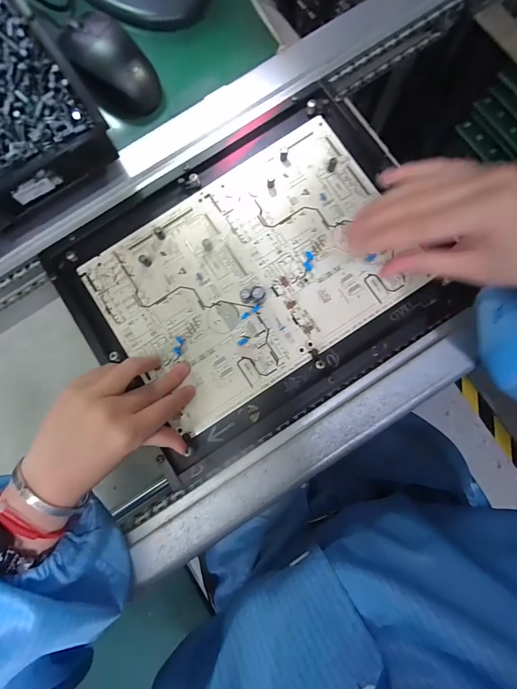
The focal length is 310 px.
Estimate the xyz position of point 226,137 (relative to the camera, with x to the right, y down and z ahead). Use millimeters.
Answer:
(-33, -212, 316)

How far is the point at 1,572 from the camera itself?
0.647ft

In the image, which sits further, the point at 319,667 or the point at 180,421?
the point at 180,421

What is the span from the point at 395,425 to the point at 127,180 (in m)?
0.476

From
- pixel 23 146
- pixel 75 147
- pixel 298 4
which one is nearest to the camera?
pixel 75 147

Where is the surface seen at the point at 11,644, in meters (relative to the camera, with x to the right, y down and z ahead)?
(-0.146, 0.177, 0.184)

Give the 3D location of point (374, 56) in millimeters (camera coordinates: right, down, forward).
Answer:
(125, -311, 334)

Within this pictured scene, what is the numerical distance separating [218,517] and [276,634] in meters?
0.085

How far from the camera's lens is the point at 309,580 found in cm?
23.0

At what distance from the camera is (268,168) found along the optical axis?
310mm

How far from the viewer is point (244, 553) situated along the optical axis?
1.370ft

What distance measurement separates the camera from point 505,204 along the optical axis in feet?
0.549

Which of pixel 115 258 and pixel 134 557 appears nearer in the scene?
pixel 134 557

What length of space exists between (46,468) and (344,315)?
26.6 cm

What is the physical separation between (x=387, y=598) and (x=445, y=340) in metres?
0.202

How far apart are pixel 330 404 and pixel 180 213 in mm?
234

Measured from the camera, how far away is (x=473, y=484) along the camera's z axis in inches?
17.57

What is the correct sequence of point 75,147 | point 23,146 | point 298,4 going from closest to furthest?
1. point 75,147
2. point 23,146
3. point 298,4

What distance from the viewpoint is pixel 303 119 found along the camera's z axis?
31.6 cm

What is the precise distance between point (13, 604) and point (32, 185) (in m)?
0.296

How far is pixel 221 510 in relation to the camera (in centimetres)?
26.5

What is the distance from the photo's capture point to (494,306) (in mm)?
217

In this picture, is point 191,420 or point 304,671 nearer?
point 304,671
